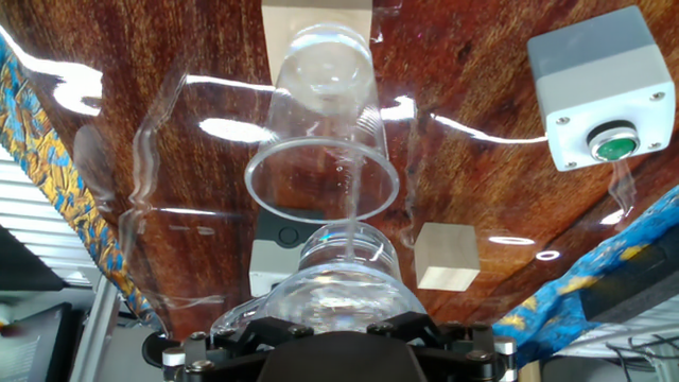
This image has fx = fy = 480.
The breadth of the wooden cube located at [447, 250] is about 7.4 centimetres.
The distance between the lens and the wooden cube located at [447, 250] is 55.4 centimetres.
